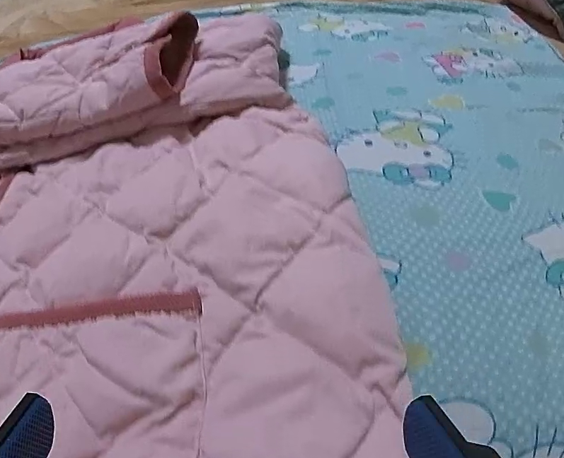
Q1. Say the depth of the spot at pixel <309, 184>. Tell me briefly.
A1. The estimated depth of the spot at pixel <309, 184> from the camera is 254mm.

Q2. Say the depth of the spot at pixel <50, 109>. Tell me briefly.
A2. The estimated depth of the spot at pixel <50, 109> from the camera is 320mm.

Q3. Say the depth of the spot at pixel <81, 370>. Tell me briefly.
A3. The estimated depth of the spot at pixel <81, 370> from the camera is 176mm.

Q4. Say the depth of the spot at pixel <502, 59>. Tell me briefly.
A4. The estimated depth of the spot at pixel <502, 59> from the camera is 461mm.

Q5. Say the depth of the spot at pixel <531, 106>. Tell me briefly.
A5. The estimated depth of the spot at pixel <531, 106> from the camera is 383mm.

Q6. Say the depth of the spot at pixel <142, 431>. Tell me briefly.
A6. The estimated depth of the spot at pixel <142, 431> from the camera is 156mm.

